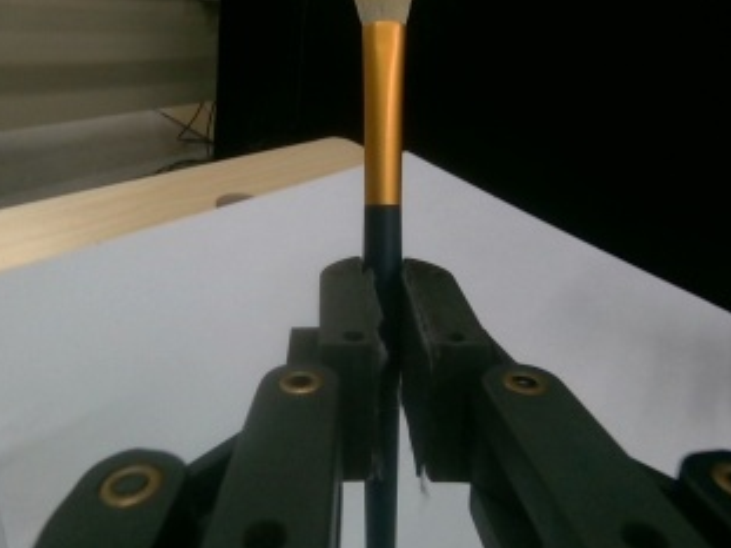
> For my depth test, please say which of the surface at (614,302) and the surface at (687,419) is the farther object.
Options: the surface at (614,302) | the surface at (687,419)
the surface at (614,302)
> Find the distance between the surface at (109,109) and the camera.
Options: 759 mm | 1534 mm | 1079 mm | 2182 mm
1534 mm
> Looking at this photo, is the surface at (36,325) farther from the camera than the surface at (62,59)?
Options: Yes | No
No
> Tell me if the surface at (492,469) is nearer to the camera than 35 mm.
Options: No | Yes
No
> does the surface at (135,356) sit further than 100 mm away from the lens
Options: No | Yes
Yes
